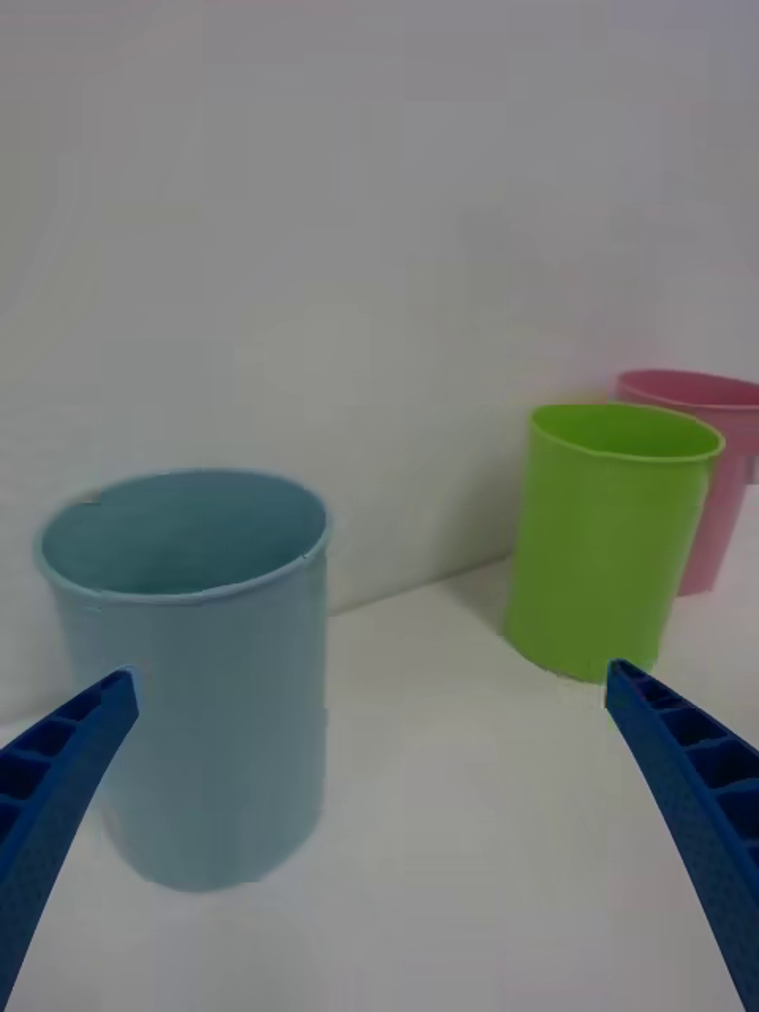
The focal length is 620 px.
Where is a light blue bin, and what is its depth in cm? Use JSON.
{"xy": [222, 606], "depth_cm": 29.4}
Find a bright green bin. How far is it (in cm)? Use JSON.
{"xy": [607, 525], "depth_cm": 49.8}
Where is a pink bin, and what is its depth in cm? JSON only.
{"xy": [736, 408], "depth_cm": 60.4}
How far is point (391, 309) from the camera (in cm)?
55.2
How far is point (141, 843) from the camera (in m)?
0.371
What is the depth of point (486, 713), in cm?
53.1
